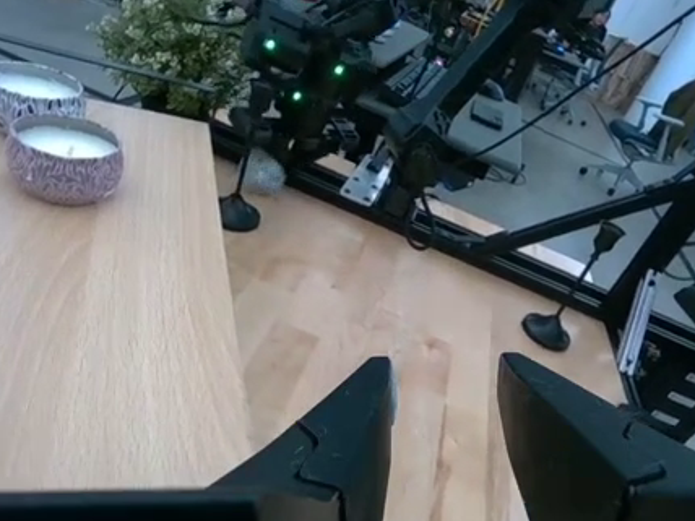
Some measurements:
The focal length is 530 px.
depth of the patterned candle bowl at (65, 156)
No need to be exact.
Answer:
0.30 m
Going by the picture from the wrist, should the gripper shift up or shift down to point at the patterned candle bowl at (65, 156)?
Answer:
up
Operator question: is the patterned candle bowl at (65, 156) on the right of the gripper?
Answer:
no
